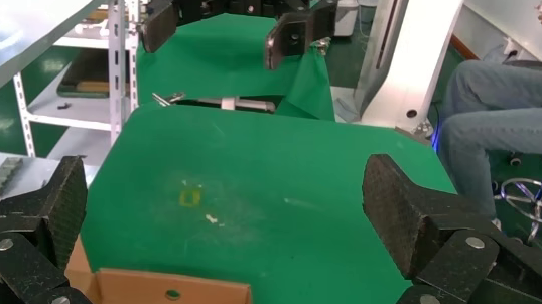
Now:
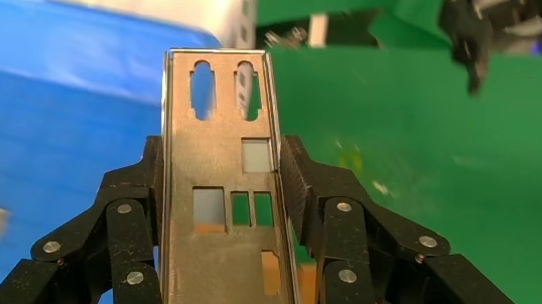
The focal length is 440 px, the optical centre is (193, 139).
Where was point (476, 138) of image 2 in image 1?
[306, 183]
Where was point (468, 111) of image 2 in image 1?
[306, 163]
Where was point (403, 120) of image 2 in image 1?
[248, 167]
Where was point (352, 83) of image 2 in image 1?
[212, 137]
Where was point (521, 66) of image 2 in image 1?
[358, 132]
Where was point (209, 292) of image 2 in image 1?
out of view
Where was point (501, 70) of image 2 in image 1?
[341, 134]
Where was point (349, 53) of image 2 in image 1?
[217, 115]
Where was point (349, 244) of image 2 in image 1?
on the gripper
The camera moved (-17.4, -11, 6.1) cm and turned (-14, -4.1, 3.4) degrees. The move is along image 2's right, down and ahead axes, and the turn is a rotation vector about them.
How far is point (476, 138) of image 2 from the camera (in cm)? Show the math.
Same point in image 1: (306, 183)
Lens distortion: small
Corrected for the turn = (306, 183) rotated by (14, 4.1, -3.4) degrees = (341, 67)
Shift in x = 341 - 476 = -135 px
Pixels from centre = 341 - 193 = 148 px
Depth = (focal length * move right - pixels from centre * move ahead) / shift = (440 * (-17.4) - 148 * 6.1) / (-135) = (-7656 - 902.8) / (-135) = -8558.8 / (-135) = 63.4 cm
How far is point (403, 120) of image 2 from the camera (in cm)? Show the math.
Same point in image 1: (248, 167)
Lens distortion: small
Corrected for the turn = (248, 167) rotated by (14, 4.1, -3.4) degrees = (280, 54)
Shift in x = 280 - 403 = -123 px
Pixels from centre = 280 - 193 = 87 px
Depth = (focal length * move right - pixels from centre * move ahead) / shift = (440 * (-17.4) - 87 * 6.1) / (-123) = (-7656 - 530.7) / (-123) = -8186.7 / (-123) = 66.6 cm
